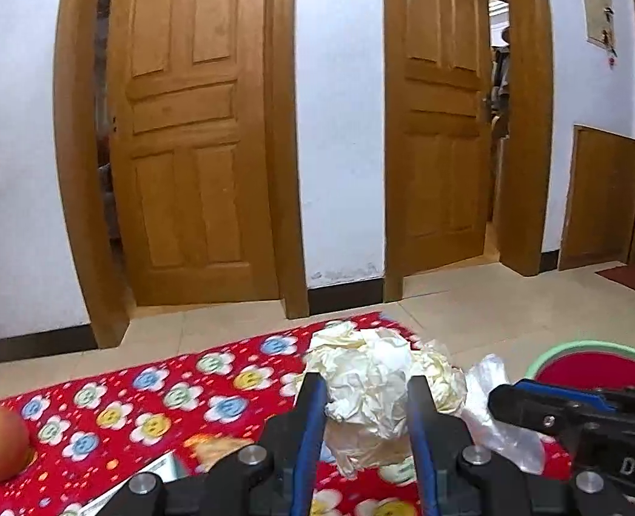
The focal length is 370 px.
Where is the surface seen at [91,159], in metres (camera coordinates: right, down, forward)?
(-0.994, -0.442, 1.371)

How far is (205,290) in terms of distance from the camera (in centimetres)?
177.7

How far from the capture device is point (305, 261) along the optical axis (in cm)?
156.4

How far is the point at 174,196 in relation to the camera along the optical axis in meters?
1.64

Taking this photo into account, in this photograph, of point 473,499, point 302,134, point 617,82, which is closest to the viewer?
point 473,499

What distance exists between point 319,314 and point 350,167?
0.64m

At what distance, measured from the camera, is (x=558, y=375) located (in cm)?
34.9

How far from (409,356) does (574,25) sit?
2347mm

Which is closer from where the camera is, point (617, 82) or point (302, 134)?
point (302, 134)

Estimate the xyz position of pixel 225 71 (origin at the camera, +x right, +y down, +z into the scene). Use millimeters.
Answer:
(-426, -819, 1462)

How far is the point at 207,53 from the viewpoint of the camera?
4.713ft

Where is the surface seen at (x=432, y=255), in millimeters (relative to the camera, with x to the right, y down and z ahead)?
(642, -18, 2030)

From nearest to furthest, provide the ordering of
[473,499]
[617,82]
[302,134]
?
[473,499], [302,134], [617,82]

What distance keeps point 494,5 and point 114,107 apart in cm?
231.8

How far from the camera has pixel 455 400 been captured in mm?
122

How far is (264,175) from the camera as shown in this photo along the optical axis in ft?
5.25

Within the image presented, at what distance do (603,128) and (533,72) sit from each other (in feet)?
2.06

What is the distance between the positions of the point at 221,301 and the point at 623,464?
71.66 inches

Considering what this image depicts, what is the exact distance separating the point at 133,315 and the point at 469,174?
78.42 inches

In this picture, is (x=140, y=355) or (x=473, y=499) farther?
(x=140, y=355)

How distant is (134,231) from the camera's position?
1691 mm

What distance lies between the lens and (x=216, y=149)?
1577 millimetres

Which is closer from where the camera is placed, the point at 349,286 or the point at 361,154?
the point at 361,154
